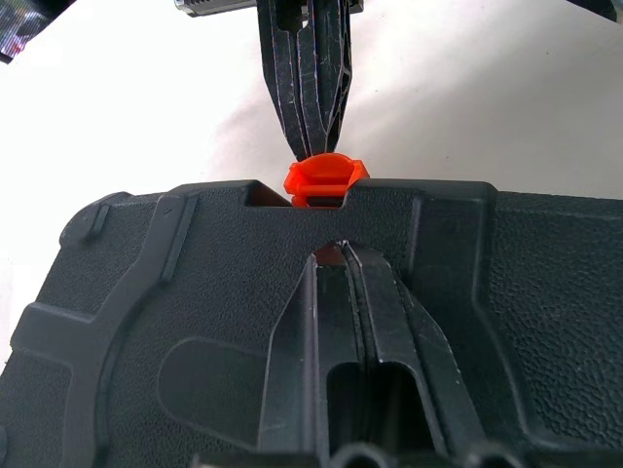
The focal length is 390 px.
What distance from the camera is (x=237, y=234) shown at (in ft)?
0.400

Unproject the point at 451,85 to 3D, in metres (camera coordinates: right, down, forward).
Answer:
(0.065, -0.070, 0.178)

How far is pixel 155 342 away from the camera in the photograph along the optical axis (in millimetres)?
115

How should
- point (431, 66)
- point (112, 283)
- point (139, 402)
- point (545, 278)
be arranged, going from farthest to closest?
point (431, 66) > point (112, 283) > point (139, 402) > point (545, 278)

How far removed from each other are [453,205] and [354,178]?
0.032 m

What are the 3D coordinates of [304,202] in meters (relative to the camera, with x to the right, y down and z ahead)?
(-0.002, -0.011, 0.127)

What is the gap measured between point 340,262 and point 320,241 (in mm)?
26

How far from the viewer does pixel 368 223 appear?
0.350 feet

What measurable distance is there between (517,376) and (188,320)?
87 mm

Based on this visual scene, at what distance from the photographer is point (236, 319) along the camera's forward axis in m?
0.108

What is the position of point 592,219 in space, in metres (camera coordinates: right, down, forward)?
(0.065, -0.004, 0.089)

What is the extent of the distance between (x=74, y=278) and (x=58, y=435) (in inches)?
2.13

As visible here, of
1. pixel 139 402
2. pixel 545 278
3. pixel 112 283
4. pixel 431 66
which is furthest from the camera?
pixel 431 66

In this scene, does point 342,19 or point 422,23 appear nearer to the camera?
point 342,19

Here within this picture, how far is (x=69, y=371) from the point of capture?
12.1 cm

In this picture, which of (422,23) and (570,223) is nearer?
(570,223)

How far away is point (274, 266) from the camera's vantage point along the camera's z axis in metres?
0.112

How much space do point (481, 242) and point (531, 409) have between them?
0.125 feet

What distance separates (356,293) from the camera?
75mm

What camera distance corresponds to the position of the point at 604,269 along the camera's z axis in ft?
0.276

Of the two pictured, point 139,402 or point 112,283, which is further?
point 112,283

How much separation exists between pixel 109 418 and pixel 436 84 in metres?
0.186

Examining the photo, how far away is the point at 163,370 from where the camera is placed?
0.110 metres
